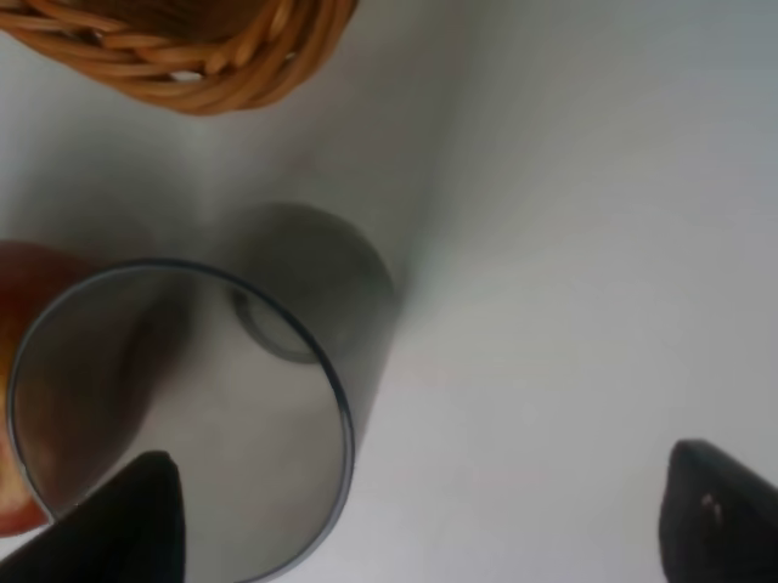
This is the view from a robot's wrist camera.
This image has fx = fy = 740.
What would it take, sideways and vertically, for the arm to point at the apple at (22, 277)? 9.7 cm to the left and 0.7 cm up
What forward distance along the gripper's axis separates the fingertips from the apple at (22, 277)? 7.2 cm
